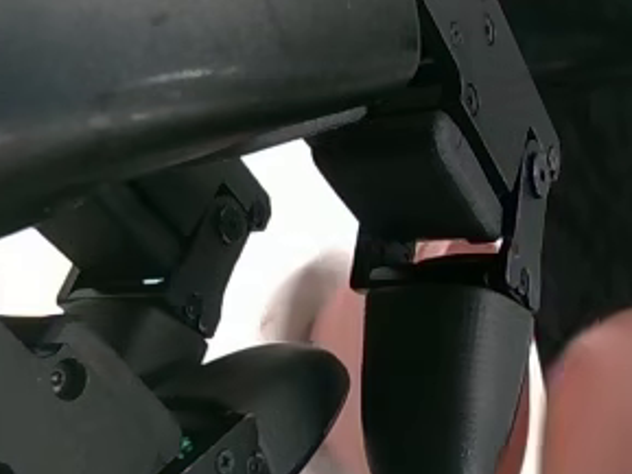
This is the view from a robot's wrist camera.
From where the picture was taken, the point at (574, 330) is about 103 cm away.
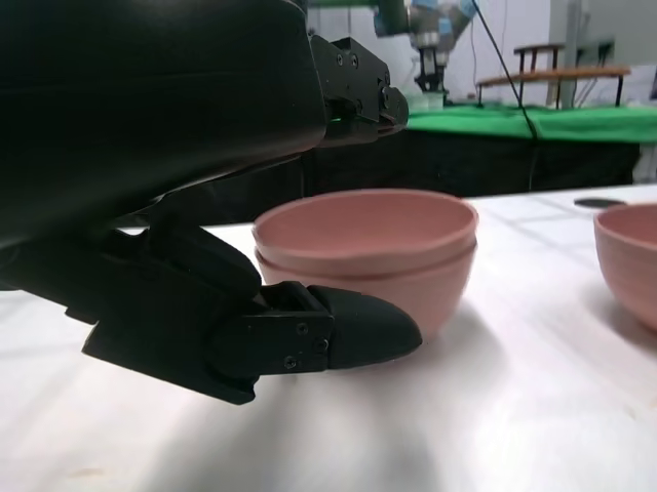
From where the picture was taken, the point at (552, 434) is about 16 cm away.
